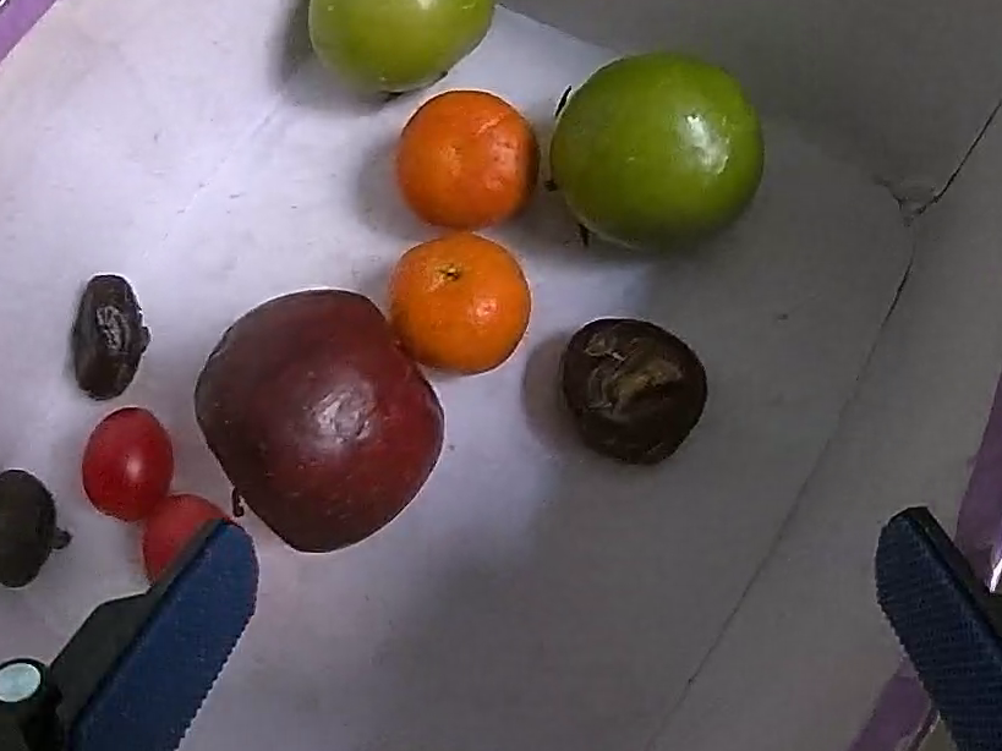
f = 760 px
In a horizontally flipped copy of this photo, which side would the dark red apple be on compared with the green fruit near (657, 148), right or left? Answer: Right
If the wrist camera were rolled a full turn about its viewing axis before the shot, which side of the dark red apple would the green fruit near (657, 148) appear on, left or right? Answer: Right
